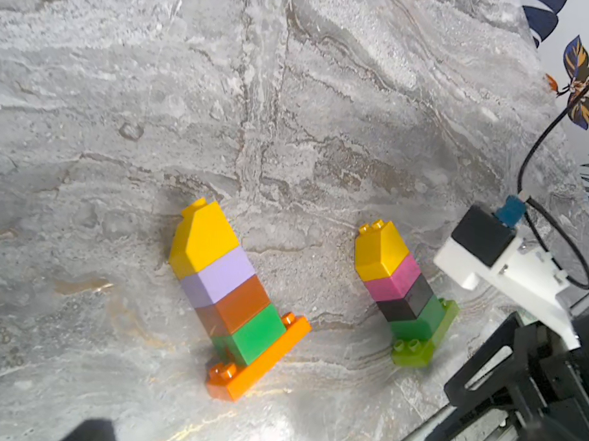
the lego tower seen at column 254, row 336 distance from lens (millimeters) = 255
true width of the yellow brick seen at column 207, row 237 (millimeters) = 38
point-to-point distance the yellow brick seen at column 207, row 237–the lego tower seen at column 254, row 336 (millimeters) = 61
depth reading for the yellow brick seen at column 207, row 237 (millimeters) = 253
